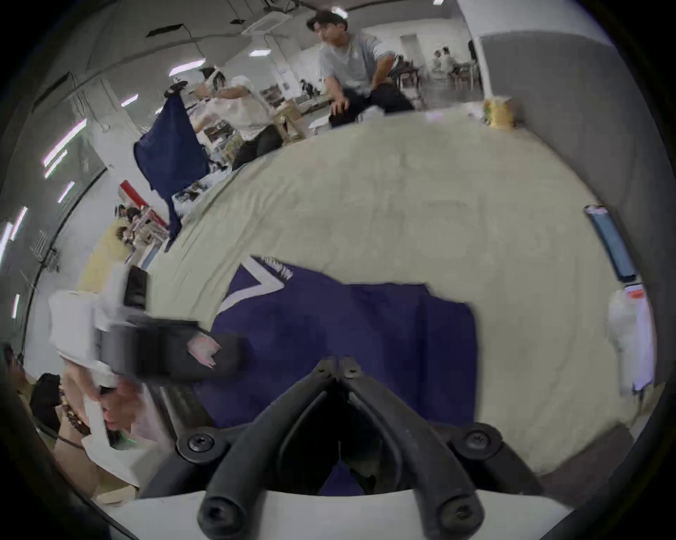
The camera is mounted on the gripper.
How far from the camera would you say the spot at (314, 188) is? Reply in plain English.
It's 47.4 cm away.
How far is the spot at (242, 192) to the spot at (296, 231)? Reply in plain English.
They're about 50.7 cm apart.
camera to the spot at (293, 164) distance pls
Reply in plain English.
It's 67.9 cm away.
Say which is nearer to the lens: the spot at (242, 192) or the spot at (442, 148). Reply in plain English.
The spot at (442, 148), it seems.
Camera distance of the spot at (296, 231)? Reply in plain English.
About 39.4 cm.
